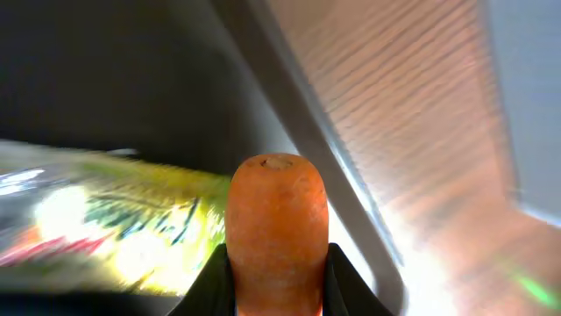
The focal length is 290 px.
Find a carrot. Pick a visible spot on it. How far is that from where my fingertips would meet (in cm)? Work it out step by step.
Where the fingertips would meet: at (279, 259), depth ≈ 9.5 cm
Carrot: at (277, 200), depth ≈ 7.3 cm
Forward = object depth − fingertip depth = 7.3 − 9.5 = -2.2 cm
Right of the fingertips ≈ 0.0 cm
Down from the fingertips ≈ -2.3 cm
Distance = √(forward² + right² + down²) = √((-2.2)² + 0.0² + (-2.3)²) = 3.2 cm
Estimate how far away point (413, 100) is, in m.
0.13
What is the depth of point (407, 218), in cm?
15.1
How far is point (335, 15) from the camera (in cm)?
11.0
